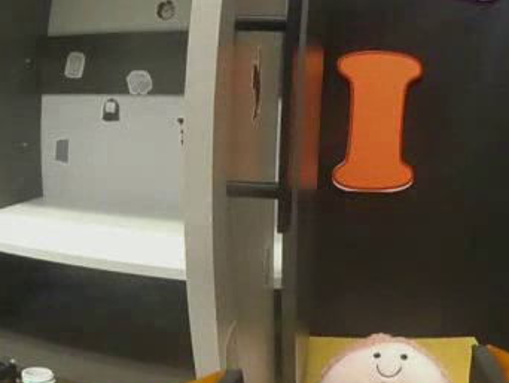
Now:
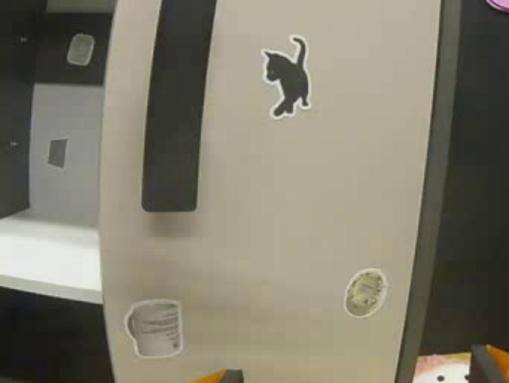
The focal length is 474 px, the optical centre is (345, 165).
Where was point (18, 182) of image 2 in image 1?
[32, 175]
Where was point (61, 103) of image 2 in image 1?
[63, 110]
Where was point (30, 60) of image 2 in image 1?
[35, 77]
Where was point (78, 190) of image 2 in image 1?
[81, 179]
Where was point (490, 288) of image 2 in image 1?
[471, 274]
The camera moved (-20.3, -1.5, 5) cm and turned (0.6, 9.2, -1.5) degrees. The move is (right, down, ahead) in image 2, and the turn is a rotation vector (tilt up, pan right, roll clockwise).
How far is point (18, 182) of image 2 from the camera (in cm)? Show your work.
Same point in image 1: (32, 175)
Lens distortion: too large to triangulate
Estimated depth ~ 60.2 cm
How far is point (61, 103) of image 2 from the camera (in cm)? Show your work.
Same point in image 1: (63, 110)
Lens distortion: too large to triangulate
Estimated depth ~ 63.2 cm
